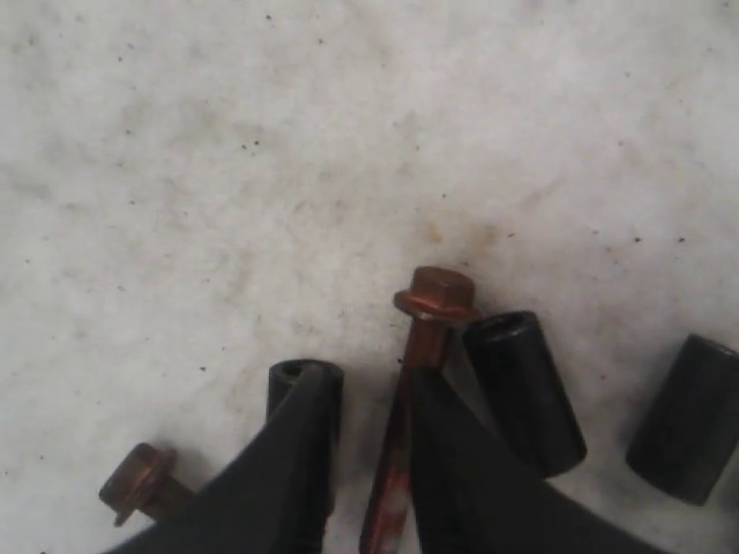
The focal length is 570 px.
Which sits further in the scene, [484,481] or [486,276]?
[486,276]

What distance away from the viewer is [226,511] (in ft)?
0.22

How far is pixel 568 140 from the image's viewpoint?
13.3cm

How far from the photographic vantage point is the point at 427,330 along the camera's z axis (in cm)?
12.8

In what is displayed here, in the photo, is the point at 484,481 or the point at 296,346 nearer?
the point at 484,481

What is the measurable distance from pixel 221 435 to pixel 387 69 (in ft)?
0.33

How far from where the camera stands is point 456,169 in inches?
5.31

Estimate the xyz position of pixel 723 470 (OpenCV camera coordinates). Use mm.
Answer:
(78, 48, 125)

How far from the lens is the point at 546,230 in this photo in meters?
0.14

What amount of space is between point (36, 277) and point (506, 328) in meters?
0.12

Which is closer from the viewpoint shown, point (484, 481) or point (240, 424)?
point (484, 481)

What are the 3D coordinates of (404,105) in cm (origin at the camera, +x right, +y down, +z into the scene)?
(0.8, -3.4, 13.4)

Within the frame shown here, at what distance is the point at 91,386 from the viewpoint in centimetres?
14.6

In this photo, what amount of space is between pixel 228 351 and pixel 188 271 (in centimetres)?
2.2

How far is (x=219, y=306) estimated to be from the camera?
0.466ft

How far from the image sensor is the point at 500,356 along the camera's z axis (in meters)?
0.12

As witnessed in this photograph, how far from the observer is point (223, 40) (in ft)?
0.45

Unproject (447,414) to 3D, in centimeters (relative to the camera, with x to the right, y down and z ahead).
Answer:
(1.3, 2.7, 9.4)

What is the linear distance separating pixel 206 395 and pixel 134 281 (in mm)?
34

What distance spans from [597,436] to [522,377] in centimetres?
3.2
